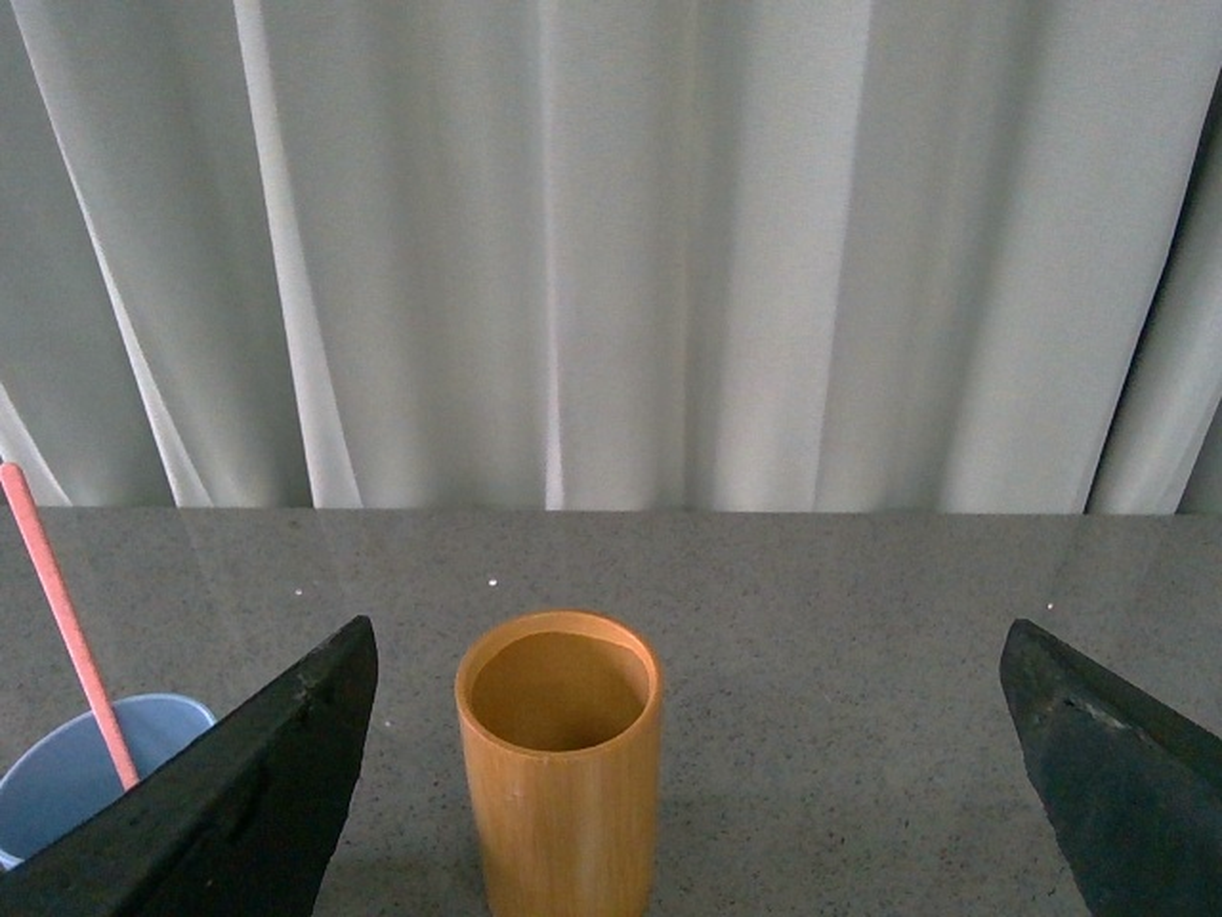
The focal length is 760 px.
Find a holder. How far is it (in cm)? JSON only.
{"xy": [560, 763], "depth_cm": 26.7}
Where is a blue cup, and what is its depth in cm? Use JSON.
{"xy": [88, 767], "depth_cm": 31.9}
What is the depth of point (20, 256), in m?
0.561
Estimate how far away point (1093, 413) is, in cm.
59.1
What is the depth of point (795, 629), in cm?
51.3
